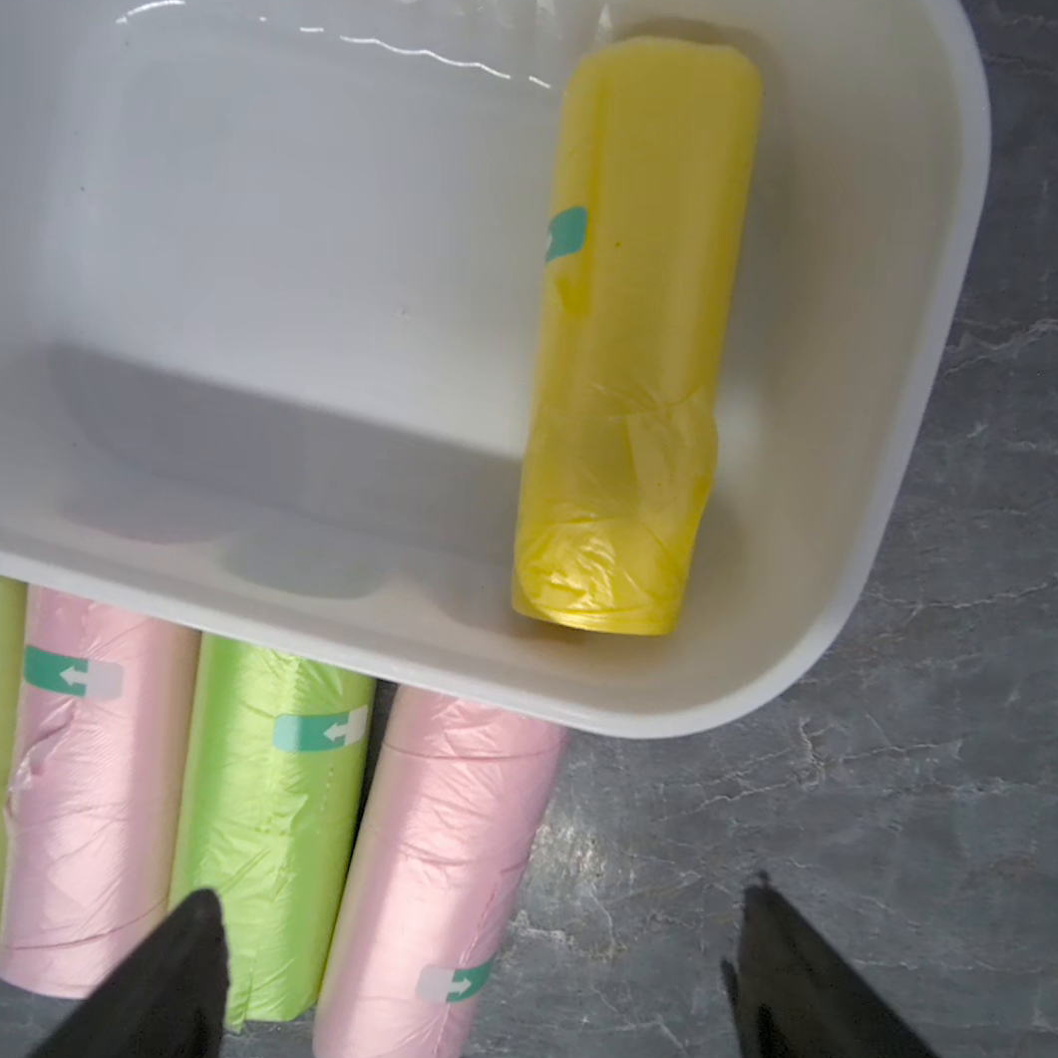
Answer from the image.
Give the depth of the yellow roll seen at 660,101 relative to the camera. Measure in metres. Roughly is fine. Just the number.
0.15
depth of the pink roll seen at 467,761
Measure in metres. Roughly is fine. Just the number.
0.18
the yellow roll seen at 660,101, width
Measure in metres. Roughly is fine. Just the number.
0.04
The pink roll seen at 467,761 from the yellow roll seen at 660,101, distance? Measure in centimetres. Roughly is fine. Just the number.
16
